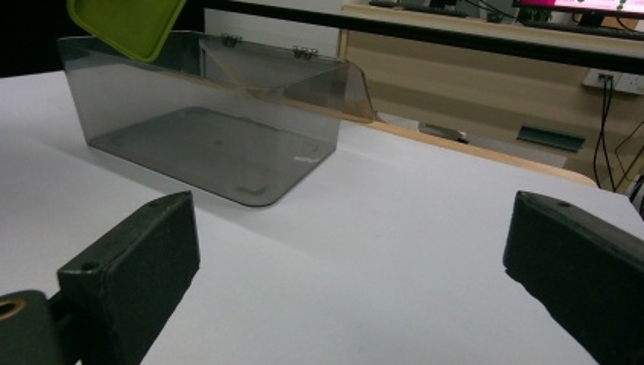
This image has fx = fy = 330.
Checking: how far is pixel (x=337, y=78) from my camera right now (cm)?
31.2cm
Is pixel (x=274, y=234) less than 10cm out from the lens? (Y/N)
N
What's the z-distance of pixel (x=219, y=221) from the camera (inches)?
9.9in
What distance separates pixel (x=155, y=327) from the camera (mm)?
72mm
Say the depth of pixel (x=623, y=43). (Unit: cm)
103.9cm
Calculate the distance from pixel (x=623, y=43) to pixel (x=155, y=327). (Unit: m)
1.466m
